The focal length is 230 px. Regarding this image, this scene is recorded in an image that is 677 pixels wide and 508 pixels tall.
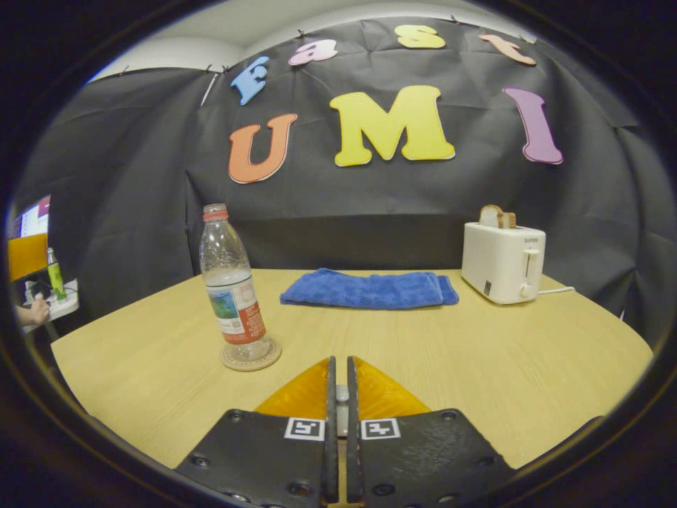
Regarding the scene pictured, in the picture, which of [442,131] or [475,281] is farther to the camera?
[442,131]

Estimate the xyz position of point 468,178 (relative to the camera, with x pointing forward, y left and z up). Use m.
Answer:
(0.550, -0.362, 0.251)

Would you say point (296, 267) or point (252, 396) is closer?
point (252, 396)

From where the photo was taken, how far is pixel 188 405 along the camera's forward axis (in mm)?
159

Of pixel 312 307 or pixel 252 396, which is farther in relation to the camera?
pixel 312 307

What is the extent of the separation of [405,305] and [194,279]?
0.74 meters

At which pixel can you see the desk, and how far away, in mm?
(468, 367), 219 mm

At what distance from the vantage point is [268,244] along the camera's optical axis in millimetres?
833

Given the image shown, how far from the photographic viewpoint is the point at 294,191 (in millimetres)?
751

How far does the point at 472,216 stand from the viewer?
0.58m

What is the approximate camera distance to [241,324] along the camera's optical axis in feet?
0.82

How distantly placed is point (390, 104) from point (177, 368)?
88.6cm

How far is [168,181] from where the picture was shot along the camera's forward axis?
29.19 inches

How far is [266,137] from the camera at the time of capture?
0.74 metres

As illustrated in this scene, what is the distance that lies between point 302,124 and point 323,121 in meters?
0.08

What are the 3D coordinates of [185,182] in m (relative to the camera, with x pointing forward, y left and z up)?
(0.808, 0.658, 0.374)

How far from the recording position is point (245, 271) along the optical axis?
0.25 meters

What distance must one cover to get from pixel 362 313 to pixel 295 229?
472mm
